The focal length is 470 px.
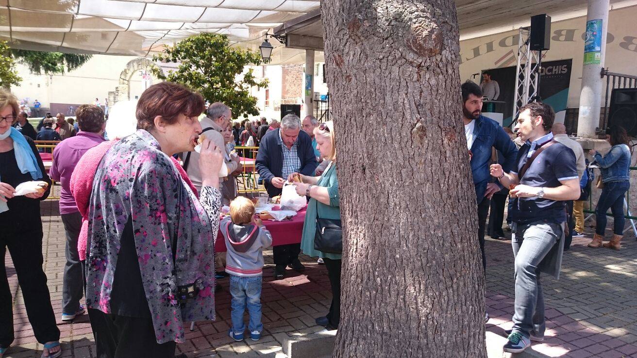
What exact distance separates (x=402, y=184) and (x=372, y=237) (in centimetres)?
28

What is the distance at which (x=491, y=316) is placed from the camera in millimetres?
4344

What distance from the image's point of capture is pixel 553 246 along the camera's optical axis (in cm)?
347

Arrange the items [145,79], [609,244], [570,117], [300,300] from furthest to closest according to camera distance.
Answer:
[145,79], [570,117], [609,244], [300,300]

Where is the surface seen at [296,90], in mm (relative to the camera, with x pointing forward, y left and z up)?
(37250, 1766, 7082)

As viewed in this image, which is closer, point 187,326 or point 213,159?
point 213,159

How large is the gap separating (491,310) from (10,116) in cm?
437

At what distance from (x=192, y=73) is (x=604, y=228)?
1217 cm

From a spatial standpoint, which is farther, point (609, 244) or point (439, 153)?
point (609, 244)

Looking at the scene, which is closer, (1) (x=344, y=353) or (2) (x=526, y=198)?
(1) (x=344, y=353)

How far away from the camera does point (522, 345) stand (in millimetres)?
3328

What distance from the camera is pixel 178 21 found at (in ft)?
37.9

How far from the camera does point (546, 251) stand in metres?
3.37

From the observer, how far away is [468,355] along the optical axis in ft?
6.74

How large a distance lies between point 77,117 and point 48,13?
7.66m

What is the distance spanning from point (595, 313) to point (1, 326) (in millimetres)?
5135

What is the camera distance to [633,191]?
8.54 metres

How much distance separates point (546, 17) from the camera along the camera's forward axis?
28.9 feet

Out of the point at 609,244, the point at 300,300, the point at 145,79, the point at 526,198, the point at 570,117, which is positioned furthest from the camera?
the point at 145,79

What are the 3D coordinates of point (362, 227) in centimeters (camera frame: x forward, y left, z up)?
(208, -20, -22)

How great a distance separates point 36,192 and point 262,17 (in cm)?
959

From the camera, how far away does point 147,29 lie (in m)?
12.4

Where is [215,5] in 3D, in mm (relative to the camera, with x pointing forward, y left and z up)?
(10156, 2238, 3782)
